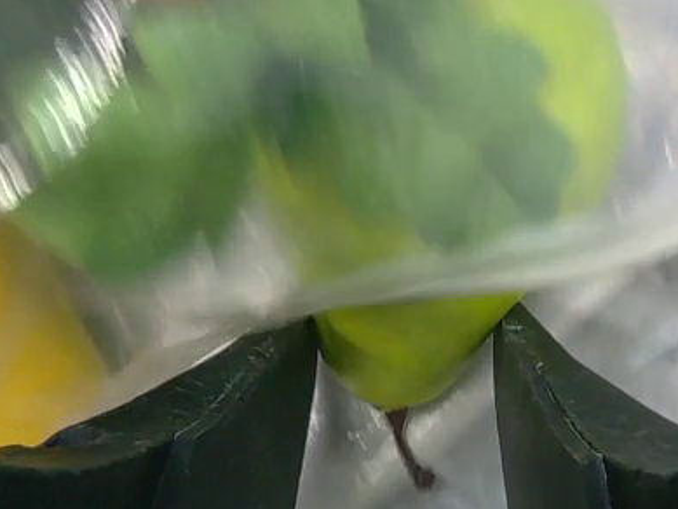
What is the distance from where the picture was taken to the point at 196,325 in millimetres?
157

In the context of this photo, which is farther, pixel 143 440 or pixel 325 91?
pixel 325 91

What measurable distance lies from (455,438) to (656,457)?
0.09 m

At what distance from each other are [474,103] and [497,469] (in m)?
0.08

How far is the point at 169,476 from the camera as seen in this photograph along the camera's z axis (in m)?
0.07

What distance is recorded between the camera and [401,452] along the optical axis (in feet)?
0.51

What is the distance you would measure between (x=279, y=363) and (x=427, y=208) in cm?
3.8

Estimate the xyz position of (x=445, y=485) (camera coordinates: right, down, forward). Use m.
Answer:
(0.024, 0.052, 0.154)

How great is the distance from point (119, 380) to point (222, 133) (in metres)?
0.07

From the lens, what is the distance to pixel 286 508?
11.9 cm

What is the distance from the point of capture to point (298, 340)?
4.98 inches

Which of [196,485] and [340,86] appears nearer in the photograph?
[196,485]

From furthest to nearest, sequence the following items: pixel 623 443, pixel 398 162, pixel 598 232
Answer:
pixel 598 232
pixel 398 162
pixel 623 443

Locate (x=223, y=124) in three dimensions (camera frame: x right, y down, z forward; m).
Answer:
(-0.022, -0.025, 0.134)

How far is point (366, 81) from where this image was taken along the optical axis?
0.420ft

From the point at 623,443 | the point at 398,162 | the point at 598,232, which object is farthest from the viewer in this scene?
the point at 598,232

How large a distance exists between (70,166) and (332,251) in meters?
0.05

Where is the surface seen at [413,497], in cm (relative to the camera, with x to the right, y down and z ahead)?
(1.7, 5.5, 15.5)

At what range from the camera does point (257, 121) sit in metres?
0.13

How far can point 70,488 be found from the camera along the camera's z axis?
5.1cm

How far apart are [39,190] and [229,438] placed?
3.16 inches

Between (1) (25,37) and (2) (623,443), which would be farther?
(1) (25,37)

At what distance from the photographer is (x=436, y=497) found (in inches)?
6.06
